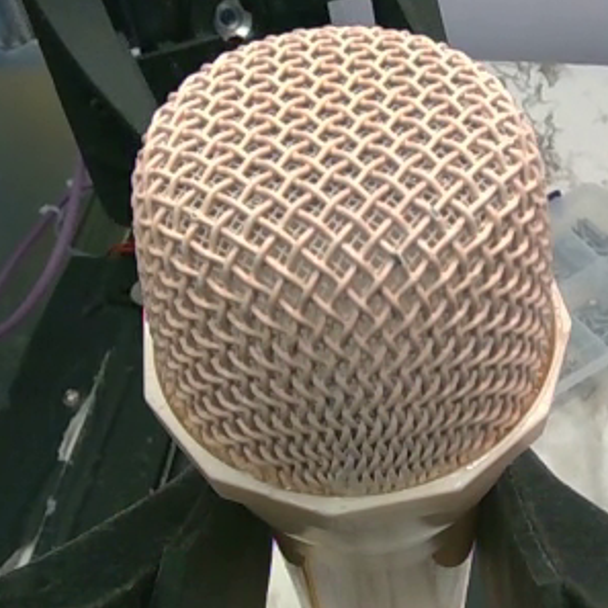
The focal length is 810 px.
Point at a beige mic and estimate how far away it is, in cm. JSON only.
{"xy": [355, 316], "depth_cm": 6.6}
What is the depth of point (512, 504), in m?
0.098
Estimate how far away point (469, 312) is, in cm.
7.1
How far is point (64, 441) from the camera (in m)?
0.538
